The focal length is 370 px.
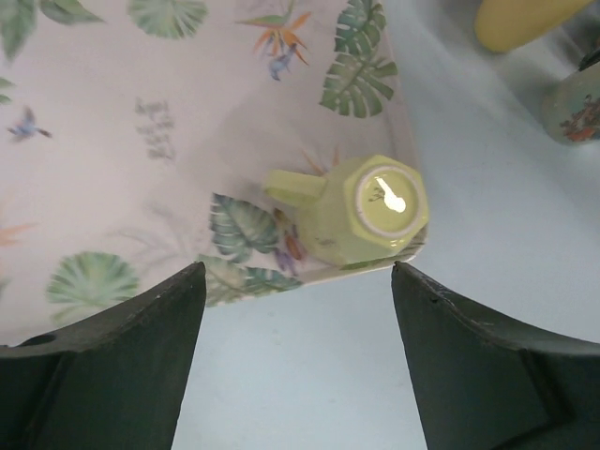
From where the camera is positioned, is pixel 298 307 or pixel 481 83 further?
pixel 481 83

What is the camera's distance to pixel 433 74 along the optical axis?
1.272 feet

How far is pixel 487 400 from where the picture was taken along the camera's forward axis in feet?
0.239

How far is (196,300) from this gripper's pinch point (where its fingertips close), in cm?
4.1

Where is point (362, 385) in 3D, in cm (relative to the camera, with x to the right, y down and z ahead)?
(5.4, 14.5, 33.6)

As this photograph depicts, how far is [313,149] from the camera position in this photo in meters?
0.349

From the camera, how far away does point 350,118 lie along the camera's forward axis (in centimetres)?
36.1

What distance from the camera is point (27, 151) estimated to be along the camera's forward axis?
30.2cm

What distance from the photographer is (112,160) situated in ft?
1.028

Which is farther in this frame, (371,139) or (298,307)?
(371,139)

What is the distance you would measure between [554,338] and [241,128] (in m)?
0.307

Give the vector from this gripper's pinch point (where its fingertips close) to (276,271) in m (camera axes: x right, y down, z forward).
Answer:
(-0.023, 0.022, 0.181)

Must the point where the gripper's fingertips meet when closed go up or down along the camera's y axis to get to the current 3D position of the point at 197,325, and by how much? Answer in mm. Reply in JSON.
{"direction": "down", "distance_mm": 19}

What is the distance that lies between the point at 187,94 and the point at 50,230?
0.540 ft

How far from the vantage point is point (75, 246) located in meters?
0.301

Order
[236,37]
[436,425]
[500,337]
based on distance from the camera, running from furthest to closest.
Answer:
1. [236,37]
2. [436,425]
3. [500,337]

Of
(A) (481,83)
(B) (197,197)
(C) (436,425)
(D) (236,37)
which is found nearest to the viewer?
(C) (436,425)

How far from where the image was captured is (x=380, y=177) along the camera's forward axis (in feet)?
0.788

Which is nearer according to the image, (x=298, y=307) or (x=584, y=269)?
(x=298, y=307)

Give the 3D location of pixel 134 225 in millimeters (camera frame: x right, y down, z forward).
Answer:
(-144, -2, 311)

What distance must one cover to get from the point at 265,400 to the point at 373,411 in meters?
0.100

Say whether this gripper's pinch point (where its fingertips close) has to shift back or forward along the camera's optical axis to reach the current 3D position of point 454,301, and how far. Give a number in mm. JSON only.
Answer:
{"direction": "back", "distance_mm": 48}

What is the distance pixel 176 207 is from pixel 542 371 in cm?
30.4

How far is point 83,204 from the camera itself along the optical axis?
306 mm

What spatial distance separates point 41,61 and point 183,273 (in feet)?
0.994

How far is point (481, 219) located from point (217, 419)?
317 millimetres

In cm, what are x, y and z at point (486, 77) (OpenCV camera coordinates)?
(20.1, -16.6, 40.0)
